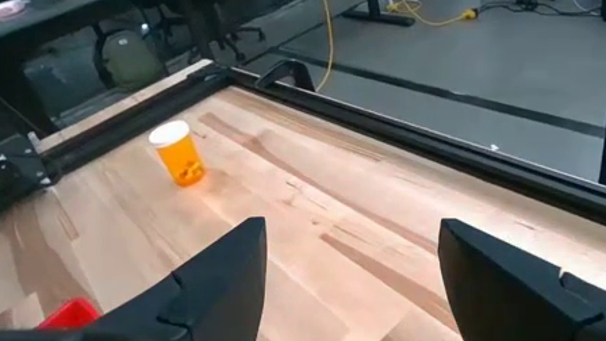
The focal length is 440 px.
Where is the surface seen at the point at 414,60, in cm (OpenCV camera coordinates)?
(70.2, -69.1, 271.2)

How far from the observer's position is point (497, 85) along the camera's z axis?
2214 mm

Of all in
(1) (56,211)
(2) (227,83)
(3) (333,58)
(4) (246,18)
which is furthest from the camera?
(4) (246,18)

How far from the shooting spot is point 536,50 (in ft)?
7.911

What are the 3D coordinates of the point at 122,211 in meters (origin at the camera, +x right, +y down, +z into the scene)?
(-0.209, 0.048, 0.518)

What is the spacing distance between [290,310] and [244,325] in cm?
26.7

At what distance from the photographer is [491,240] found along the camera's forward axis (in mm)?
90

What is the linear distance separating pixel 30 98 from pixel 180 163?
2.460 feet

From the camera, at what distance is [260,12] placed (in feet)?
12.219

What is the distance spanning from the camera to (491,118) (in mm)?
2004

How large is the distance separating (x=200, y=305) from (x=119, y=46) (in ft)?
12.302

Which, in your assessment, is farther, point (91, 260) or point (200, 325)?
point (91, 260)

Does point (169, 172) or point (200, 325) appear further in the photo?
point (169, 172)

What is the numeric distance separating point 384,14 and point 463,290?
11.705 ft

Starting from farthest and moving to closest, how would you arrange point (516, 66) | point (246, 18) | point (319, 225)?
point (246, 18), point (516, 66), point (319, 225)

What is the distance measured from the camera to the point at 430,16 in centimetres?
317.7

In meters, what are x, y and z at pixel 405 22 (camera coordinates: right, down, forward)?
(0.767, -1.109, 3.230)

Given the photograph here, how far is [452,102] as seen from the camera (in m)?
2.199

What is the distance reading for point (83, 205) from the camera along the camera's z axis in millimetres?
553

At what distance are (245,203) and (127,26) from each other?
3.635 metres

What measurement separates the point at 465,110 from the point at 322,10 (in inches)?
78.40

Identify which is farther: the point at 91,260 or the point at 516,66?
the point at 516,66

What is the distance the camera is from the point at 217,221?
1.496ft
